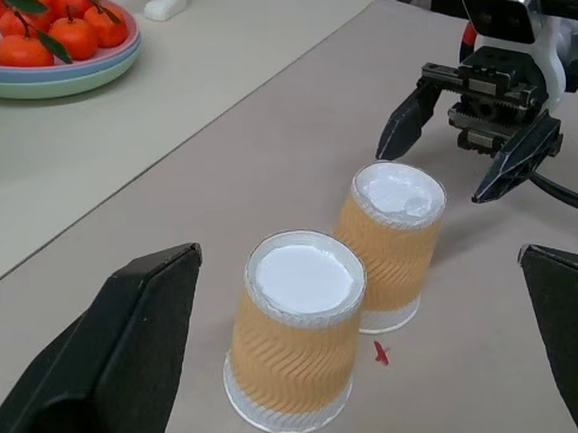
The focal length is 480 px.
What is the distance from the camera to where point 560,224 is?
378 millimetres

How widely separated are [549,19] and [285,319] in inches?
9.76

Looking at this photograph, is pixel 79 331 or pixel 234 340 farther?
pixel 234 340

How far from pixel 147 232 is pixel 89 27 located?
0.26m

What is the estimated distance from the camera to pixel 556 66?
29.9cm

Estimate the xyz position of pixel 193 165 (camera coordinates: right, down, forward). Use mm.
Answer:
(-79, -42, 401)

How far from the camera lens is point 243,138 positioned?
1.435 ft

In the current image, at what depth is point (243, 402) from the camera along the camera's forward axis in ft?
0.80

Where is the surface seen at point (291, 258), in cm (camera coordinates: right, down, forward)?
(0.1, 2.0, 22.3)

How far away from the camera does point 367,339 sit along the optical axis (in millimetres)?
290

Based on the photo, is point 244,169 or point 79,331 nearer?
point 79,331

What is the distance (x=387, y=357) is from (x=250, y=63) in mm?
390

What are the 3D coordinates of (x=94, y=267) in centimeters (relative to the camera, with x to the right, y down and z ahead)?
(-12.5, 3.3, 31.3)

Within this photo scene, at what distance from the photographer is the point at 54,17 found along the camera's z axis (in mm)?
501

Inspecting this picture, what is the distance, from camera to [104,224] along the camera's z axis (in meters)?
0.34

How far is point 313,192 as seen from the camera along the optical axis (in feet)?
1.26

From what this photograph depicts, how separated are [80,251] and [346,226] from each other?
179 mm

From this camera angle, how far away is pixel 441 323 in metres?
0.30

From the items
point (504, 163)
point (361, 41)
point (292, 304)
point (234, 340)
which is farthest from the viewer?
point (361, 41)

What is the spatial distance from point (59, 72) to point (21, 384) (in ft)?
1.38

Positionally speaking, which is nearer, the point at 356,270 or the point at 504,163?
the point at 356,270

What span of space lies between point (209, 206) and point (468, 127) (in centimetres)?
19.9

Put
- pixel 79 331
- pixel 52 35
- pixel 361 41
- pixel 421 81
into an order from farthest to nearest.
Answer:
pixel 361 41
pixel 52 35
pixel 421 81
pixel 79 331
